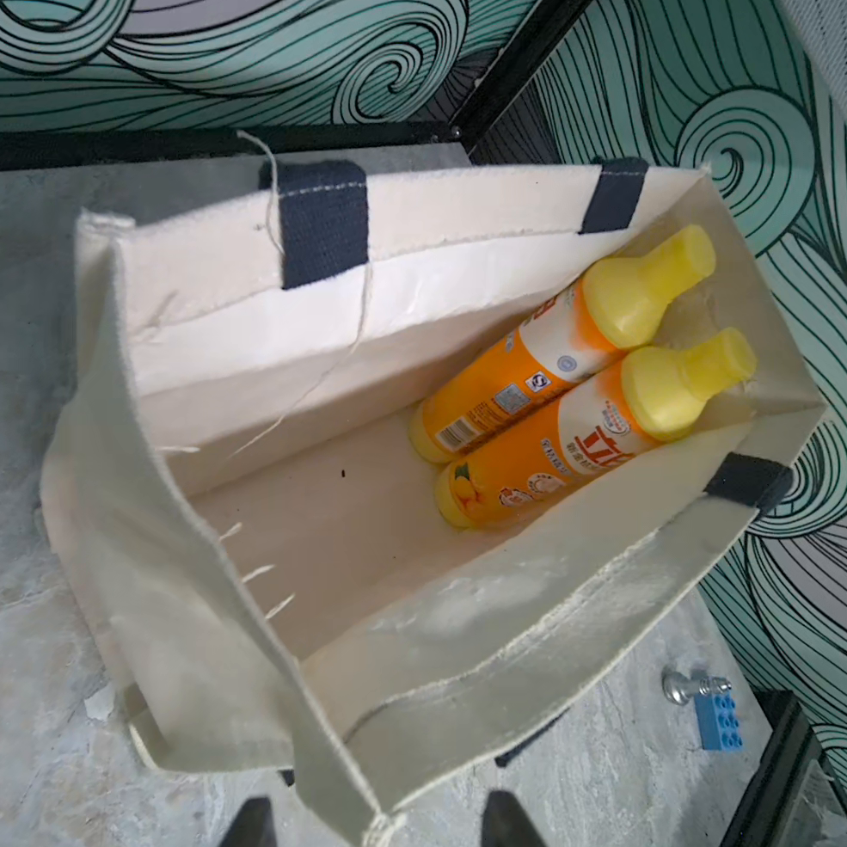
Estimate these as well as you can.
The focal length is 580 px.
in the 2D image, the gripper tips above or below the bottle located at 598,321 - below
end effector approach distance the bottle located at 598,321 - 0.267 meters
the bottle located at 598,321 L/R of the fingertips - right
